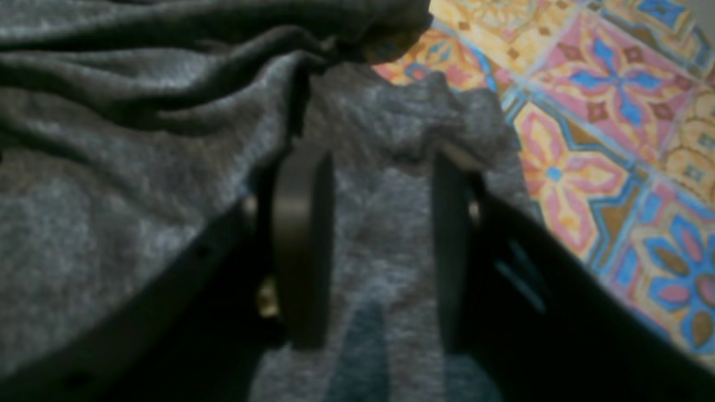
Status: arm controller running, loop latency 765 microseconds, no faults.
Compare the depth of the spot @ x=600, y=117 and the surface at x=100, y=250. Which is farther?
the spot @ x=600, y=117
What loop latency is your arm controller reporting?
The arm controller is reporting a loop latency of 765 microseconds.
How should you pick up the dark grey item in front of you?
Pinch a fold and lift gently.
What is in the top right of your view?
It's a surface with a colourful floral, tile-like pattern.
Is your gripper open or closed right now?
It's open.
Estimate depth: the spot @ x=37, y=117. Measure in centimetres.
18.5 cm
